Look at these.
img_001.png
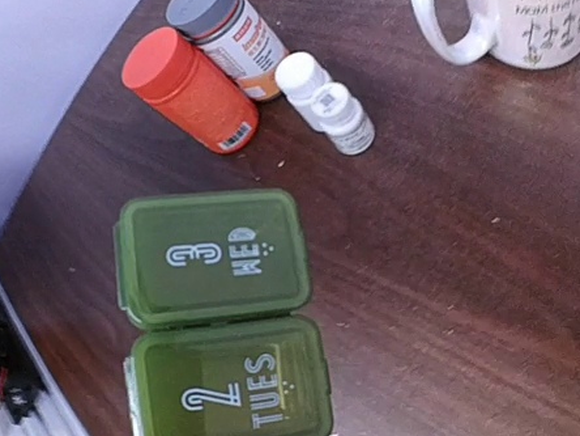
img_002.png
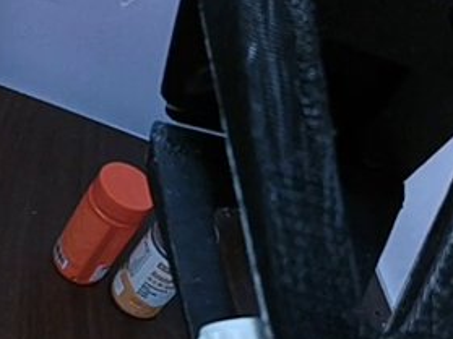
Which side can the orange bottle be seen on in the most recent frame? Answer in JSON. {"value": "left"}
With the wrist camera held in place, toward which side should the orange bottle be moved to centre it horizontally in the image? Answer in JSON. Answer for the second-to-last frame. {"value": "right"}
